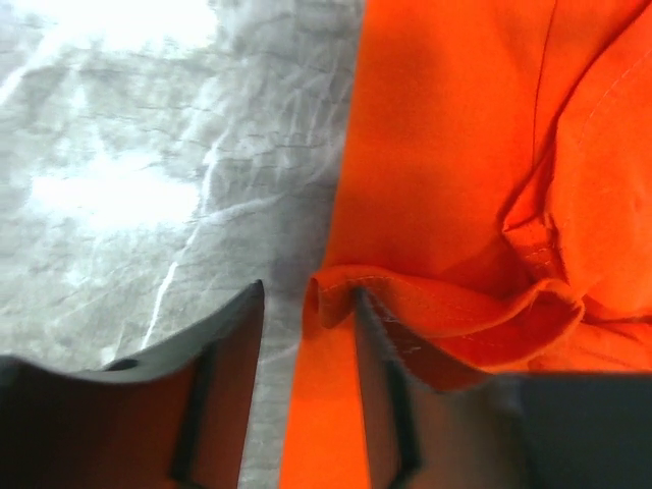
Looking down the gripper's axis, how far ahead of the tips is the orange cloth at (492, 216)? 2.7 cm
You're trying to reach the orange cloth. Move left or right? right
